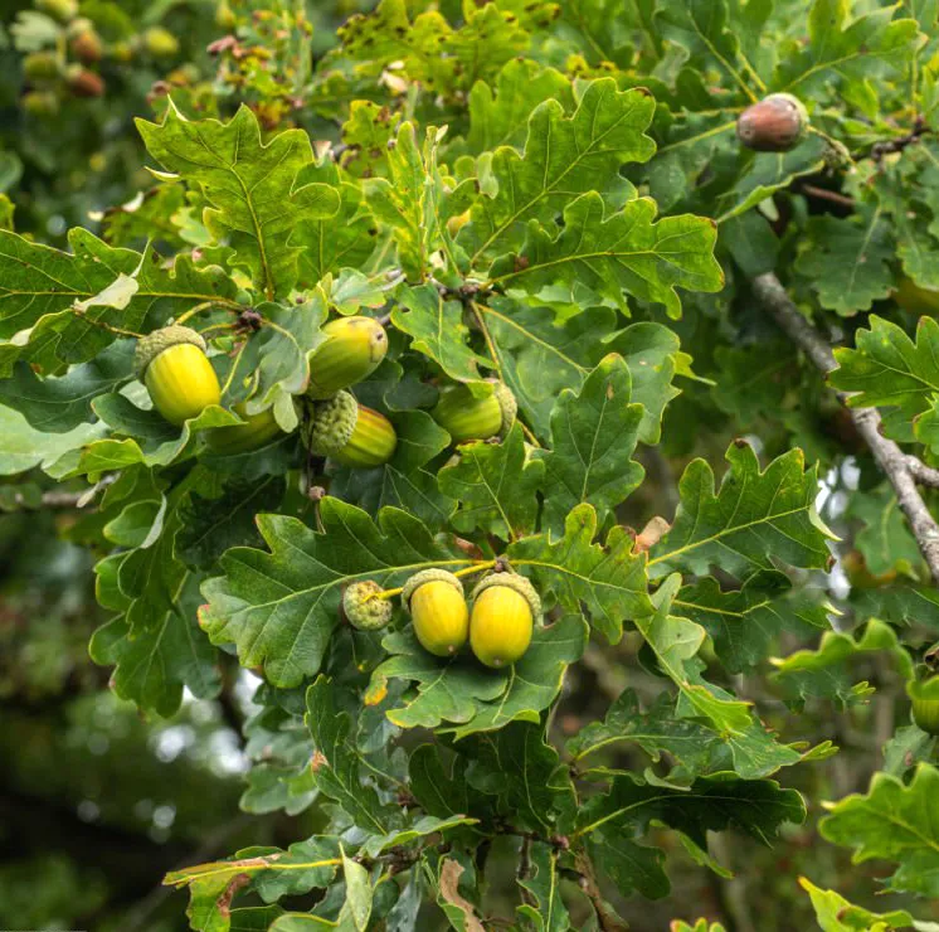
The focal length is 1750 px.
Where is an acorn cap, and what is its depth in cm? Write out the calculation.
Position in the image: (163, 344)
Opposite edges: (134, 358), (195, 331)
Span in pixels = sqrt((195 - 134)^2 + (358 - 331)^2) = 67 px
Real span ≈ 1.7 cm
Distance from the camera = focal length * real span / span in pixels = 1750 * 1.7 / 67 = 44.4 cm
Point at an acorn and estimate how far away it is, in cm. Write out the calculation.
Position in the image: (176, 373)
Opposite edges: (156, 330), (196, 414)
Span in pixels = sqrt((196 - 156)^2 + (414 - 330)^2) = 93 px
Real span ≈ 2.3 cm
Distance from the camera = focal length * real span / span in pixels = 1750 * 2.3 / 93 = 43.3 cm
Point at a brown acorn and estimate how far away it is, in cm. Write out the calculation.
Position in the image: (773, 124)
Opposite edges: (736, 135), (807, 113)
Span in pixels = sqrt((807 - 736)^2 + (135 - 113)^2) = 74 px
Real span ≈ 2.3 cm
Distance from the camera = focal length * real span / span in pixels = 1750 * 2.3 / 74 = 54.4 cm
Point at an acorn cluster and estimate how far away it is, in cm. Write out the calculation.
Position in the image: (453, 613)
Opposite edges: (342, 601), (541, 621)
Span in pixels = sqrt((541 - 342)^2 + (621 - 601)^2) = 200 px
Real span ≈ 5.0 cm
Distance from the camera = focal length * real span / span in pixels = 1750 * 5.0 / 200 = 43.8 cm
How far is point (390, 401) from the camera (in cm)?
48.3
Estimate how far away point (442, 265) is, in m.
0.498
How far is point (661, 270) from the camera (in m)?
0.485
